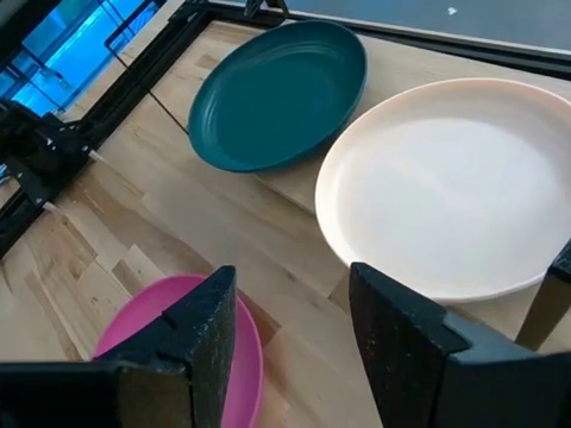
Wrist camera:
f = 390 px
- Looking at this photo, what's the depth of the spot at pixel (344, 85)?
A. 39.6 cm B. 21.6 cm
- A
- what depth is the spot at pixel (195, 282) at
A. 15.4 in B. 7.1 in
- A
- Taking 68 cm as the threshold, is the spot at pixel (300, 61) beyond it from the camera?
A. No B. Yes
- A
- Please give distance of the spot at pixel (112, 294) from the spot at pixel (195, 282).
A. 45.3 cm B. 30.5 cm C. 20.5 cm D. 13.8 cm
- D
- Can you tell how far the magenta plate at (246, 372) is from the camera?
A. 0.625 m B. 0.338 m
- B
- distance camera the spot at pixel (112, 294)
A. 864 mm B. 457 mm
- B
